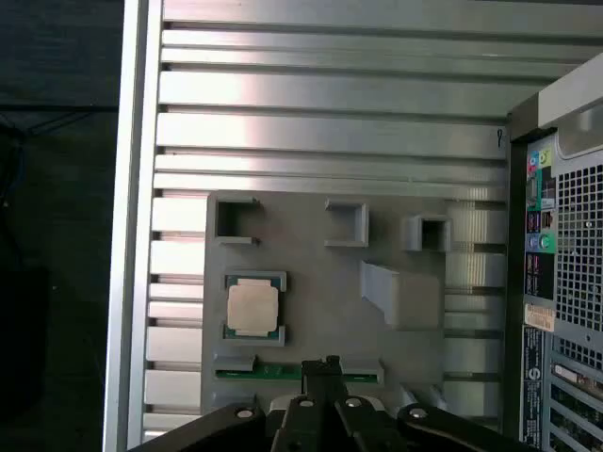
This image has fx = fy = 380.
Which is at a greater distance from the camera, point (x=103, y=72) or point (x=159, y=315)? Looks like point (x=103, y=72).
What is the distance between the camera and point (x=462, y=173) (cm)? The depth is 35 cm.
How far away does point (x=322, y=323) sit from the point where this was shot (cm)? 34 cm.
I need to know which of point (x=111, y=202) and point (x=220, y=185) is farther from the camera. My answer is point (x=111, y=202).
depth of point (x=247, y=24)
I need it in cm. That's 35 cm.
